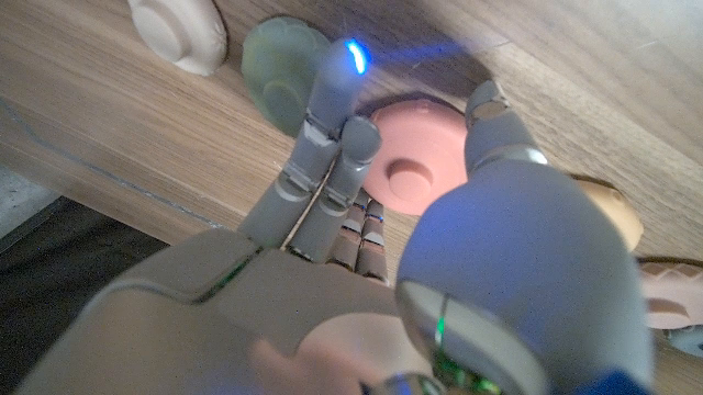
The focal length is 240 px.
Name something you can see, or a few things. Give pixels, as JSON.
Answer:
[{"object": "pink ring", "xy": [423, 165]}, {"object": "green ring", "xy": [279, 66]}]

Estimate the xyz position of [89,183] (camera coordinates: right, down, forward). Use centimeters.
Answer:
(-47.0, -3.7, 43.0)

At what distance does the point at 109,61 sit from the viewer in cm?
18.8

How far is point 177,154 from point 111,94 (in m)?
0.065

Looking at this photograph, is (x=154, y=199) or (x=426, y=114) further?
(x=154, y=199)

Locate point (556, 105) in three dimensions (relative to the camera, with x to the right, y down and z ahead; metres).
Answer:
(0.096, -0.044, 0.116)

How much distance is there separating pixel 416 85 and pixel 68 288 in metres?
0.764

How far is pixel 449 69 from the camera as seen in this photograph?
4.70 inches

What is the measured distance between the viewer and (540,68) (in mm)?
108

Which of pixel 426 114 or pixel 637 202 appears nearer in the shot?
pixel 426 114

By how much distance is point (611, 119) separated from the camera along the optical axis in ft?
0.372

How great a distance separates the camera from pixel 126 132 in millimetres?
256

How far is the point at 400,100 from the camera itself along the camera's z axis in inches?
5.46

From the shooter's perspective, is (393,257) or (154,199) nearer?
(393,257)

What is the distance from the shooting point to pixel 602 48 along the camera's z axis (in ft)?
0.317

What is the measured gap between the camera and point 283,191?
9.4 cm

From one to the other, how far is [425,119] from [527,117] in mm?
57

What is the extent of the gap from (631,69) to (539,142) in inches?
1.57
